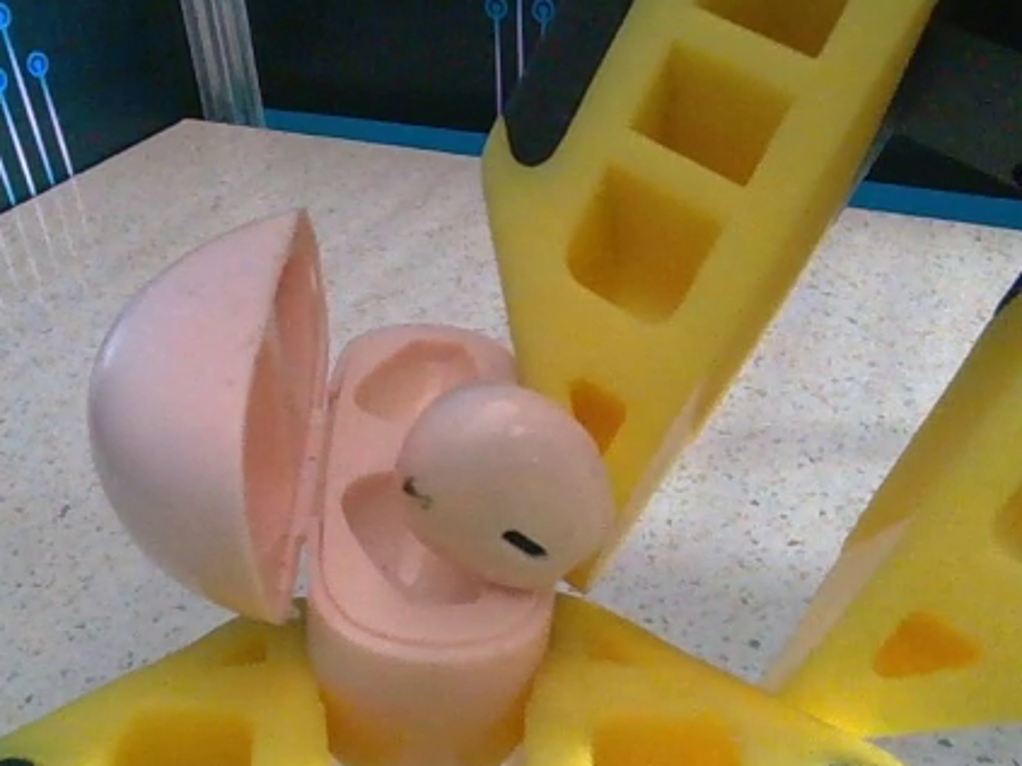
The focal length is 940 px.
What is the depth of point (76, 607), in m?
0.343
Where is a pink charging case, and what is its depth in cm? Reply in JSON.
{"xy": [237, 462], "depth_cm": 6.8}
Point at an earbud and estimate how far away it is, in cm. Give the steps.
Position in the image: (506, 482)
Edge pixels: (409, 434), (605, 533)
Size in pixels = √((605 - 409)² + (533 - 434)²) = 220 px
Real size ≈ 1.6 cm
Distance from the camera = focal length × real size / size in pixels = 940 × 1.6 / 220 = 6.8 cm
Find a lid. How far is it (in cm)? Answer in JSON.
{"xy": [211, 366], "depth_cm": 7.0}
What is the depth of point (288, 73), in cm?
80.3
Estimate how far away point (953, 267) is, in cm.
49.0
